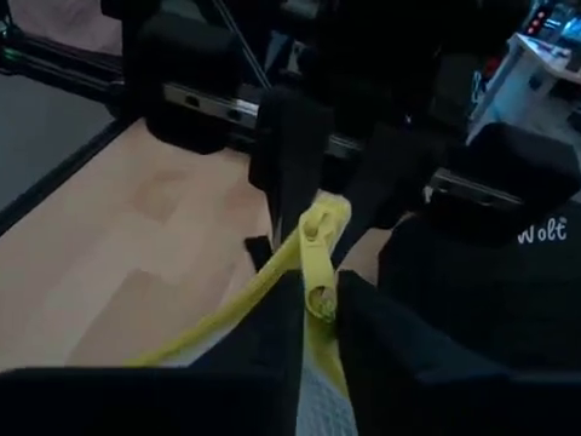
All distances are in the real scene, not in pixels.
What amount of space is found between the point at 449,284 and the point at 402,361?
279 millimetres

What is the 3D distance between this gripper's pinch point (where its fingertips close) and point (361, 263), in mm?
305

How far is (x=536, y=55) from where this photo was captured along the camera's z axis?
2.11 metres

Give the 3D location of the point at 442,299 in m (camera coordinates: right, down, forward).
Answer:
(0.119, 0.064, 0.312)

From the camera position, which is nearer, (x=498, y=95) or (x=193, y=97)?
(x=193, y=97)

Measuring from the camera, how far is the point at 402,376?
6.1 centimetres

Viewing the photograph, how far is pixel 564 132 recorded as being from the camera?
324.6 cm

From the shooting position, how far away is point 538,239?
33.6cm

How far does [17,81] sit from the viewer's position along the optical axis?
0.51 metres

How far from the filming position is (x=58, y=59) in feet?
1.74

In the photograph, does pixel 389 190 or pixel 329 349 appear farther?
pixel 389 190

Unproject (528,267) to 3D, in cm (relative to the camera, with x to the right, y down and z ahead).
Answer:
(19.2, 4.0, 32.0)

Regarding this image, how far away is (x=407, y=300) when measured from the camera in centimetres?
32.3

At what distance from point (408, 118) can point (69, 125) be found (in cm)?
44.1

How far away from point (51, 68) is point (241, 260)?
387 millimetres

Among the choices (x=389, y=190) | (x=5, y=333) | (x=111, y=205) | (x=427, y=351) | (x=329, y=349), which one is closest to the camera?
(x=427, y=351)

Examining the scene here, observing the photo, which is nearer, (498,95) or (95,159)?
(95,159)

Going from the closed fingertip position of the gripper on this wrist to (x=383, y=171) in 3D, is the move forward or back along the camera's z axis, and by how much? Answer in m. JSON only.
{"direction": "forward", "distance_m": 0.049}

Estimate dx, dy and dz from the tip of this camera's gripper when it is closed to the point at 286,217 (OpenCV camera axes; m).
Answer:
(-0.009, -0.019, 0.034)

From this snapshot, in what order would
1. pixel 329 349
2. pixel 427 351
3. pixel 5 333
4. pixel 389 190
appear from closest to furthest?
pixel 427 351 < pixel 329 349 < pixel 389 190 < pixel 5 333

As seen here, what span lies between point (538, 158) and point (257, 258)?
10.93 inches

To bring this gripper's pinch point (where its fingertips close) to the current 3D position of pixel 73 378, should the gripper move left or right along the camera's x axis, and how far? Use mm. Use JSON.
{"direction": "left", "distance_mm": 27}

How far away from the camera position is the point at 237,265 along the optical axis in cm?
38.4

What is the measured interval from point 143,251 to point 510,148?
314 mm

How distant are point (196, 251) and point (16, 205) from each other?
17.7cm

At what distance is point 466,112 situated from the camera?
0.576 ft

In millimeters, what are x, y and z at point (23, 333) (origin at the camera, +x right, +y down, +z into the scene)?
(-200, 87, 286)
